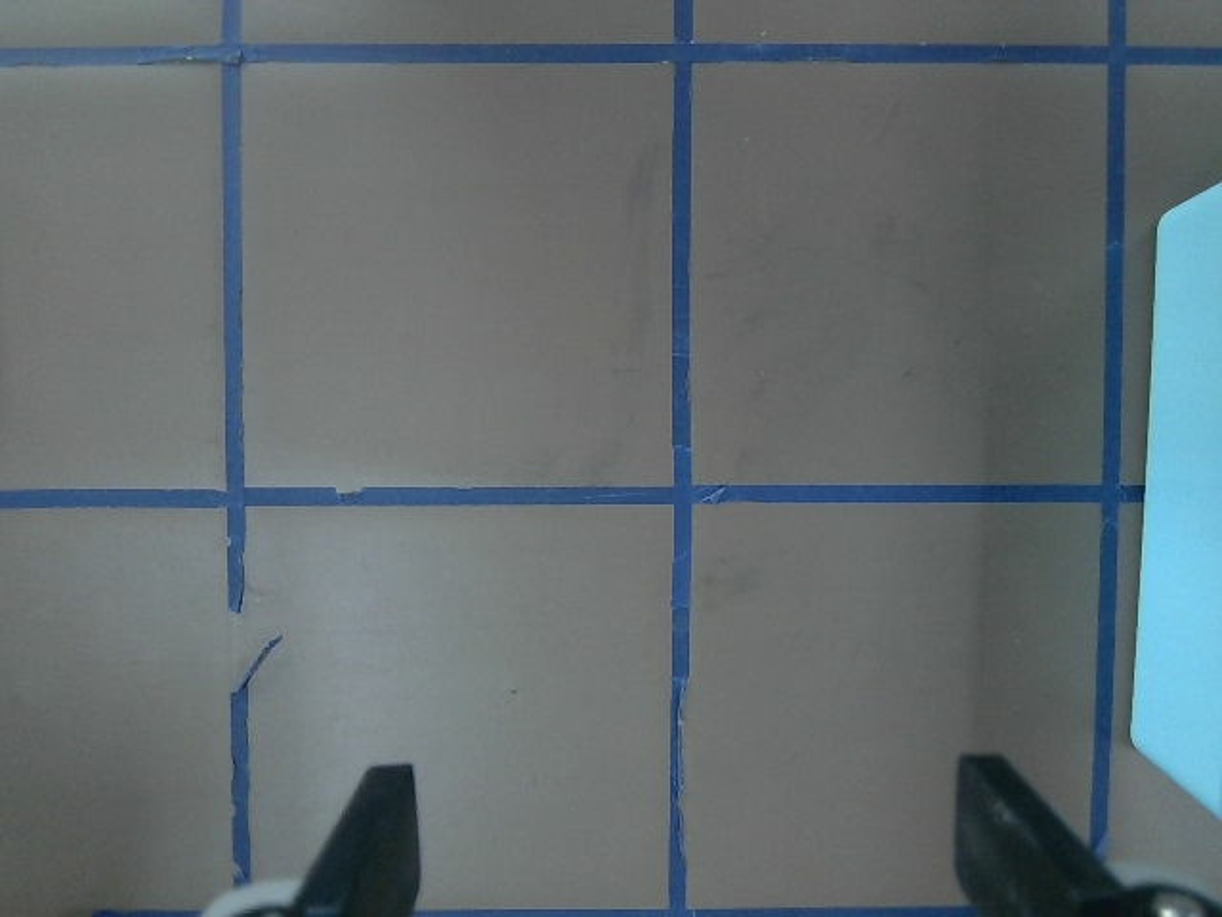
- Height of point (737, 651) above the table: 0.0cm
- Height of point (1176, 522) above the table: 3.0cm
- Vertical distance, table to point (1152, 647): 1.7cm
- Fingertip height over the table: 32.9cm
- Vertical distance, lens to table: 48.5cm
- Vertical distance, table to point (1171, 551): 2.8cm
